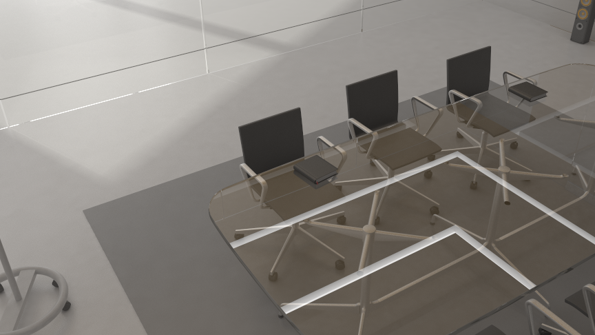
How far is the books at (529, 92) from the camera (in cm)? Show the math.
Endpoints: (507, 89), (547, 92)
True size ≈ 25.4 cm
Size in the image = √((547 - 507)² + (92 - 89)²) = 40 px
Focal length ≈ 610 px
Depth = focal length × true size / size in the image = 610 × 25.4 / 40 = 387.4 cm
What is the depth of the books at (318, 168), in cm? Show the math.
Endpoints: (293, 166), (337, 172)
True size ≈ 23.6 cm
Size in the image = √((337 - 293)² + (172 - 166)²) = 44 px
Depth = focal length × true size / size in the image = 610 × 23.6 / 44 = 327.2 cm
